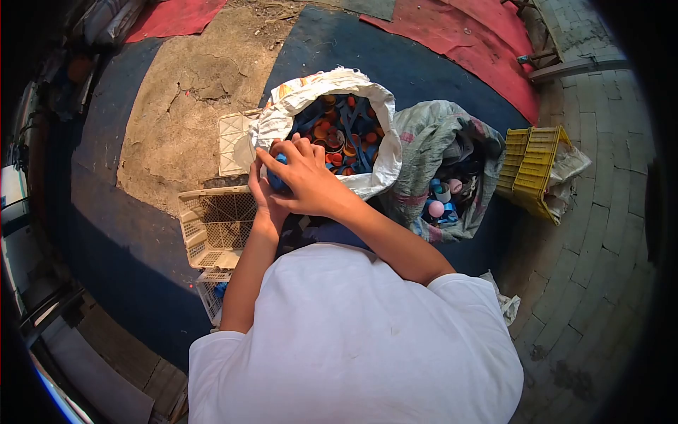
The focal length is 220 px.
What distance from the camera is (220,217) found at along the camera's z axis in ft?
3.191

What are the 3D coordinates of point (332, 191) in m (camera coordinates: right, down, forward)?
(0.002, -0.034, 0.329)

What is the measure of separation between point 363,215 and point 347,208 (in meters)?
0.028

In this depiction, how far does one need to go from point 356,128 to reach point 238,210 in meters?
0.685

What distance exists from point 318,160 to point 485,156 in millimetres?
755

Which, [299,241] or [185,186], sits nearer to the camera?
[299,241]

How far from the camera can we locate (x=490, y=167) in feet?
2.261

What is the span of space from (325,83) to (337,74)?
1.55 inches

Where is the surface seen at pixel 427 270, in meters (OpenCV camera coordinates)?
(0.163, 0.098, 0.336)

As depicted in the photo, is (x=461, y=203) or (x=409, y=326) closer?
(x=409, y=326)

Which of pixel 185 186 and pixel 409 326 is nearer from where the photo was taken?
pixel 409 326

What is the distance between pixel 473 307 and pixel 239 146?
0.572 m

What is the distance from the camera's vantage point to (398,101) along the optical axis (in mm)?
1310

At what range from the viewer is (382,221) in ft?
1.113

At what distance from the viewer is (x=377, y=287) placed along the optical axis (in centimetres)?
27.0

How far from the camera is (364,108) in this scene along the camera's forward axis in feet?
1.703

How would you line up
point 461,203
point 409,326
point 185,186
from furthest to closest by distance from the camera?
point 185,186
point 461,203
point 409,326

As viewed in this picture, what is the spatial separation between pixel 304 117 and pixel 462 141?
0.554 m

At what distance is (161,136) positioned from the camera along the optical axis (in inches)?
47.96

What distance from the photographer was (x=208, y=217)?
0.975 m

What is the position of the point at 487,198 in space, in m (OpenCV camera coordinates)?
(0.626, -0.059, 0.709)

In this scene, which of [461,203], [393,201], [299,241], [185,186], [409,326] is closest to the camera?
[409,326]

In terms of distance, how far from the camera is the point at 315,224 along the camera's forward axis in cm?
58.0
